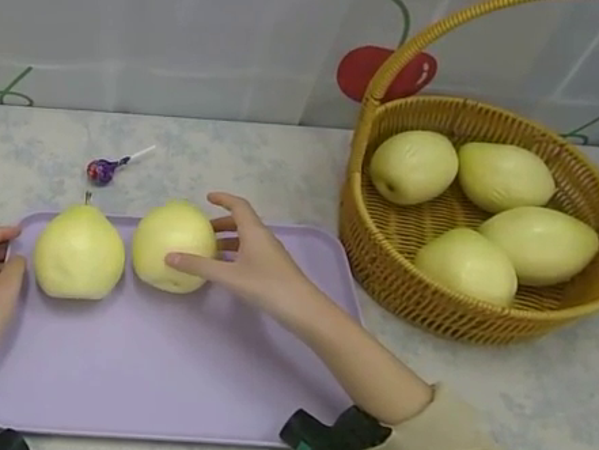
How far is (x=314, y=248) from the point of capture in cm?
62.5

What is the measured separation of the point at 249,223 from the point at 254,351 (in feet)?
0.370

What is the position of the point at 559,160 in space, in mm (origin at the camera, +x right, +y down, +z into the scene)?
(235, -71, 699)

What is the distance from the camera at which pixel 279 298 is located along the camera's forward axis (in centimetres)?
47.0

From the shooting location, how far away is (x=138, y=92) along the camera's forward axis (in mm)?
679

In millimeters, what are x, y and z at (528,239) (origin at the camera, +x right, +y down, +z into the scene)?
(176, 10, 598)

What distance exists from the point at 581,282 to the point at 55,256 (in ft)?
1.457

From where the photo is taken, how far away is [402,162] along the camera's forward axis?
2.131 ft

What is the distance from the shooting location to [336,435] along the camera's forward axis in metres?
0.481

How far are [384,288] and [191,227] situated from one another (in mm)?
171

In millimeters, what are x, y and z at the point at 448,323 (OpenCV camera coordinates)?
(110, 83, 577)

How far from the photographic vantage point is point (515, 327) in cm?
55.9

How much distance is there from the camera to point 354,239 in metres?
0.600

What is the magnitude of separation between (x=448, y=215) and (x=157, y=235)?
30.8 centimetres

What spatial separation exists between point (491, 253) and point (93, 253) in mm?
316

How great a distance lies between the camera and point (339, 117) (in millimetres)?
741

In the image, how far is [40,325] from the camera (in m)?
0.501
